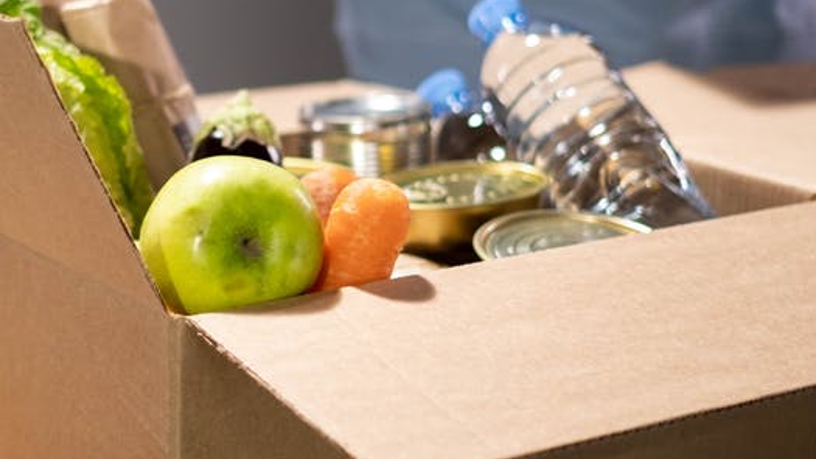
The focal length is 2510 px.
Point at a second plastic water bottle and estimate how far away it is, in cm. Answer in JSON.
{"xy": [578, 120], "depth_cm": 161.7}
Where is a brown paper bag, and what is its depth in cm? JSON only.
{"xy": [139, 69], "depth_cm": 154.4}
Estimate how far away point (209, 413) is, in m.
1.28
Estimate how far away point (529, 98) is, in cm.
166.0
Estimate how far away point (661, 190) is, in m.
1.57
